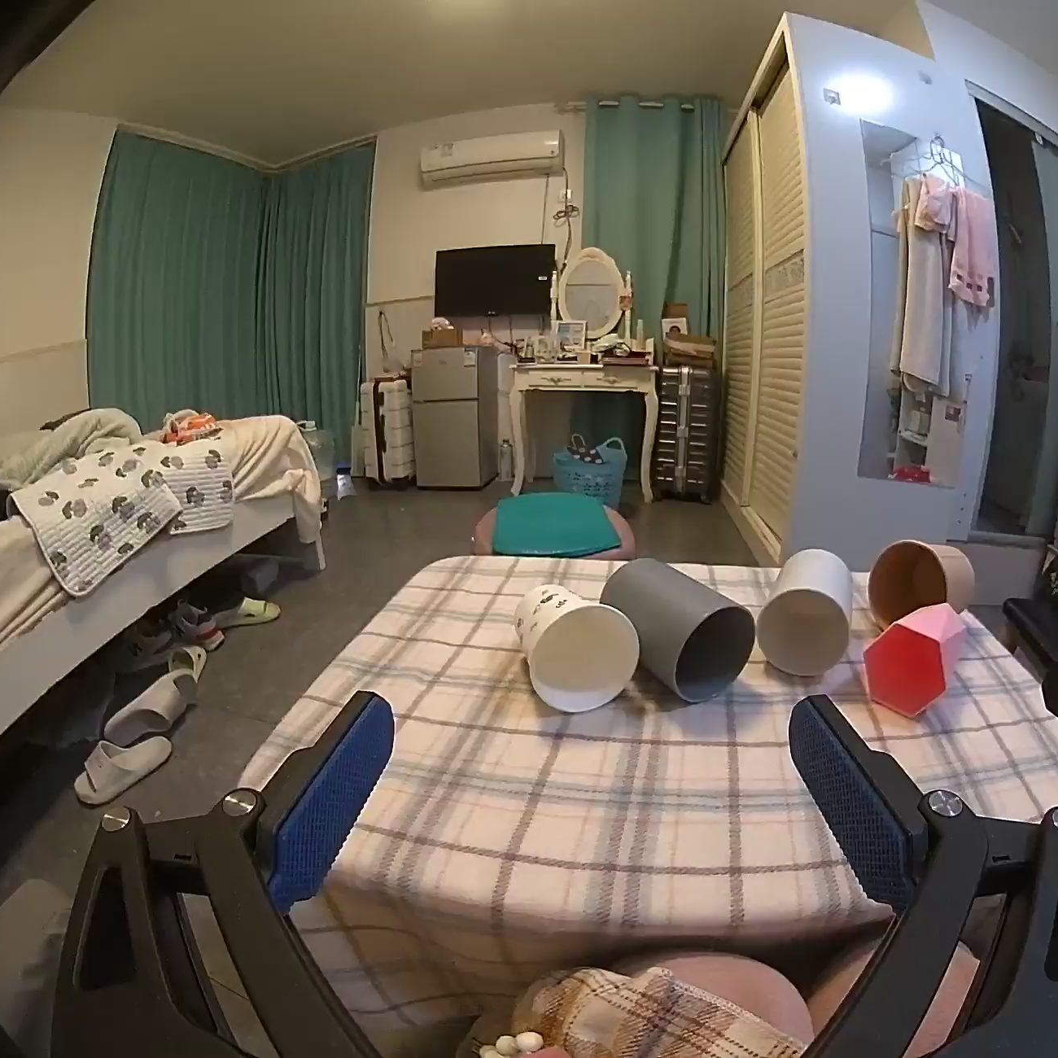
Swiping on a touchscreen showing this image from the white printed cup at 580,648 straight over to the pale grey cup at 804,623, would the swipe go left or right? -> right
Would the pale grey cup at 804,623 mostly fit inside a crop of the image's left half? -> no
Want the tan cup at 922,580 closer to the image centre? Push it from which side, left or right? -> right
